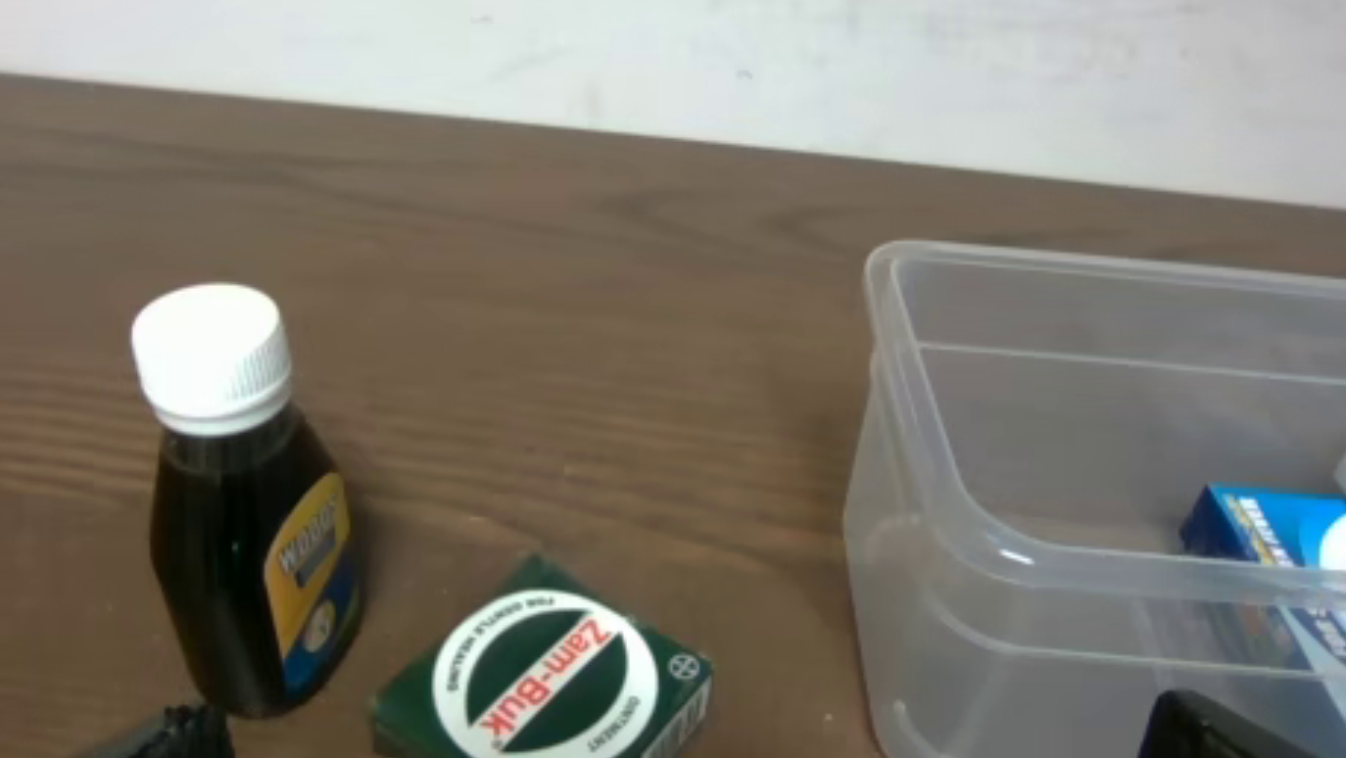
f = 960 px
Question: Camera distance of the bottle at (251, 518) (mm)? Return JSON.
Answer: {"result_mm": 215}

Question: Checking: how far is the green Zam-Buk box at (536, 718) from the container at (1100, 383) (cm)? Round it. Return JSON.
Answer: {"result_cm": 21}

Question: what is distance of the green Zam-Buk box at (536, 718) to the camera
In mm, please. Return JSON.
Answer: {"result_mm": 231}

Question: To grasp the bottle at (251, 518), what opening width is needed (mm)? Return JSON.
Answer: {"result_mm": 42}

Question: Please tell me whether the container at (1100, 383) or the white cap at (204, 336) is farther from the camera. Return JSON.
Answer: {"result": "container"}

